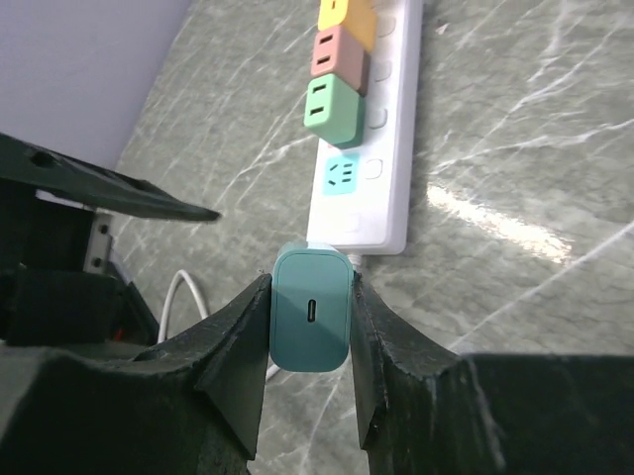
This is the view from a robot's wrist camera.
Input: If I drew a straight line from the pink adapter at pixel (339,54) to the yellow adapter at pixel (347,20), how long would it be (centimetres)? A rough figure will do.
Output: 3 centimetres.
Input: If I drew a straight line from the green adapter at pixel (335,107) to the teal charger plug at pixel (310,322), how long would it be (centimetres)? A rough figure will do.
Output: 19 centimetres.
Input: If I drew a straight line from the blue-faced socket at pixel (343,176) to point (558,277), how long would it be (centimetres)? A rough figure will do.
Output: 17 centimetres.
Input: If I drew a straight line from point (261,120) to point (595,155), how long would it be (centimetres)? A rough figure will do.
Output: 33 centimetres.
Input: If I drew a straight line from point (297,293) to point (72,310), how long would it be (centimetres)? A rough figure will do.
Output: 15 centimetres.
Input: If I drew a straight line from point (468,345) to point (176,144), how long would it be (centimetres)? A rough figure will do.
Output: 48 centimetres.
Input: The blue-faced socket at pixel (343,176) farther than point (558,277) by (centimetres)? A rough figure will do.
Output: 8 centimetres.
